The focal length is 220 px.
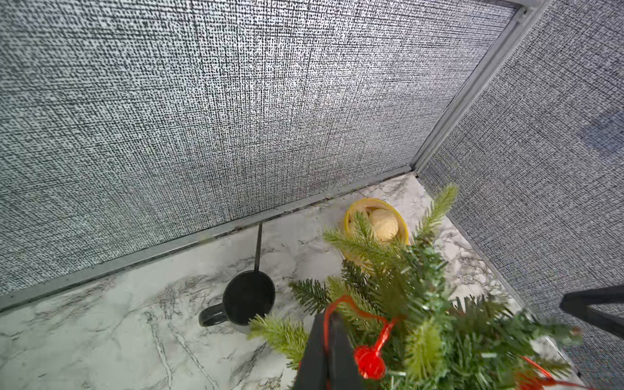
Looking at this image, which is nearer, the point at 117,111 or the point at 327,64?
the point at 117,111

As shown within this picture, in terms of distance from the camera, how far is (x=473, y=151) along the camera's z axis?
2.073ft

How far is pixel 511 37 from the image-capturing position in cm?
48.9

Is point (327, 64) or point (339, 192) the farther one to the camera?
point (339, 192)

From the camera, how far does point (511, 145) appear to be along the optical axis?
55.3 centimetres

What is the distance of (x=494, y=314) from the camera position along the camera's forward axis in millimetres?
148

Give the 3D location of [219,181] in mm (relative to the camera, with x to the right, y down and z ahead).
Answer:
(-183, -25, 456)

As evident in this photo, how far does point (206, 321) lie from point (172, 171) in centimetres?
24.3

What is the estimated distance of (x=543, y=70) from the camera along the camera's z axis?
1.550ft

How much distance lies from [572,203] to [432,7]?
1.670 ft

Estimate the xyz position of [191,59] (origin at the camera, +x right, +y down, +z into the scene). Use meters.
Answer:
(-0.147, -0.155, 0.283)

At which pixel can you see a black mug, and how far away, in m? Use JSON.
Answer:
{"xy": [248, 297], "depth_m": 0.406}

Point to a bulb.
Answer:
(369,362)

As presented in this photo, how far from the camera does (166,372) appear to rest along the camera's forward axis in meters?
0.367

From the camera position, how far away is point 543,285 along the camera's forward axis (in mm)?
567

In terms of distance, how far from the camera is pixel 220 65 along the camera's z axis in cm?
30.2

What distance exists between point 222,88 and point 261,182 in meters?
0.223

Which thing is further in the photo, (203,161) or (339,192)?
(339,192)

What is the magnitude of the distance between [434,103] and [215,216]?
616mm
